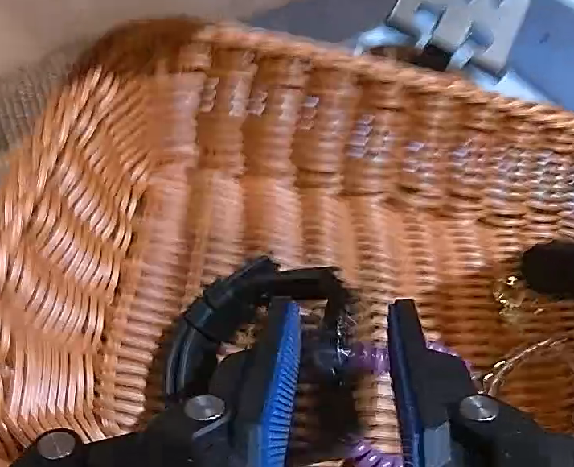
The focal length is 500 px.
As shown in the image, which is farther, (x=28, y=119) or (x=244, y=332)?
(x=28, y=119)

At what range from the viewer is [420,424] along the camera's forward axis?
0.257 feet

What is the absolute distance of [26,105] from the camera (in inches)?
8.69

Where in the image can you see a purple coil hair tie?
(375,366)

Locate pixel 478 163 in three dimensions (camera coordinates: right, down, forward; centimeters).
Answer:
(9.1, -3.2, 22.1)

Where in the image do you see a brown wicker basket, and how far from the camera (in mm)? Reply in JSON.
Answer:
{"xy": [278, 149], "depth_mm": 221}

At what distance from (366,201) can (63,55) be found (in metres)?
0.17

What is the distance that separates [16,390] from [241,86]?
150mm

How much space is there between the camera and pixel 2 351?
0.12 m

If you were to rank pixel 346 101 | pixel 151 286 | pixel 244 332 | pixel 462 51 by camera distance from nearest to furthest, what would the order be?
pixel 244 332, pixel 151 286, pixel 346 101, pixel 462 51

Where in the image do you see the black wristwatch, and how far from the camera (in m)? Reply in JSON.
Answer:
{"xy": [238, 302], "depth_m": 0.159}

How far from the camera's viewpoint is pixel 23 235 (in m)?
0.14

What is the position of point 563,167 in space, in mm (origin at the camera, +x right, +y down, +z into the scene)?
(139, -31, 220)

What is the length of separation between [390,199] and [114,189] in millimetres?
124

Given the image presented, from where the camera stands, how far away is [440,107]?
0.21 metres

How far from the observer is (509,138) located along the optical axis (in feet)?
0.70

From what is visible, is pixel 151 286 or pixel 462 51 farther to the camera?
pixel 462 51

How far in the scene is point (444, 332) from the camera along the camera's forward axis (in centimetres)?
19.8

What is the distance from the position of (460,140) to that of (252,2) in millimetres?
180

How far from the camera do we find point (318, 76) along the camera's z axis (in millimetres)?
203
